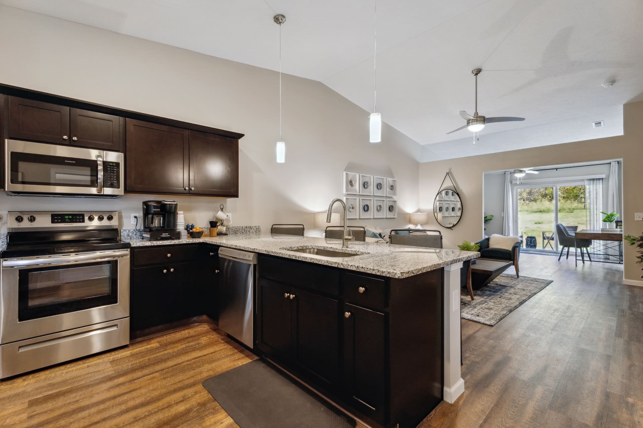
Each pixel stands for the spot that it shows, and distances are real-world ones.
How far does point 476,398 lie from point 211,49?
4468mm

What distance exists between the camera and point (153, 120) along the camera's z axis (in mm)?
2988

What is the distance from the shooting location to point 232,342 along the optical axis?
269cm

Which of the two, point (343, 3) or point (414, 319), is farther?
point (343, 3)

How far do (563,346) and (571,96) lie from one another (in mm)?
4220

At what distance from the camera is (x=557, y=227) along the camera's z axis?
7.43m

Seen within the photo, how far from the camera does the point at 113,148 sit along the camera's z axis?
275 cm

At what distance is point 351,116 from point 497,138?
373cm

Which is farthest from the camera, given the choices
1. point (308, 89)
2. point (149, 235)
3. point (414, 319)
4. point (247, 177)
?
point (308, 89)

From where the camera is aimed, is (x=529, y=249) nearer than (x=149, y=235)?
No

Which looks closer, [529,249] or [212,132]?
[212,132]

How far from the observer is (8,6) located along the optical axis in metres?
2.61

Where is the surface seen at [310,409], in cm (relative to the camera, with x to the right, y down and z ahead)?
(-7, 120, 176)

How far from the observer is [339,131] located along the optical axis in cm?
562

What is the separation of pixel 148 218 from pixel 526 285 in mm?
5577

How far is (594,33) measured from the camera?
3.27 meters

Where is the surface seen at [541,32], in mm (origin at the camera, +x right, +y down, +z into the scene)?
(2564, -2119, 3357)

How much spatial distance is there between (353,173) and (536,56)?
3284 mm

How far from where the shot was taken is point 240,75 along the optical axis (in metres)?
4.10

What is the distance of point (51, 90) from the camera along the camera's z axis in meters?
2.77

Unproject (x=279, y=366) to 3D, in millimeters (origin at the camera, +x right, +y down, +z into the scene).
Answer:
(-328, 1196, 2248)

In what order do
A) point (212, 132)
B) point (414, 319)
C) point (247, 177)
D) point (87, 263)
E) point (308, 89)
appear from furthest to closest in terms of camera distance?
point (308, 89) → point (247, 177) → point (212, 132) → point (87, 263) → point (414, 319)

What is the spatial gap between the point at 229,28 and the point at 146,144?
162cm
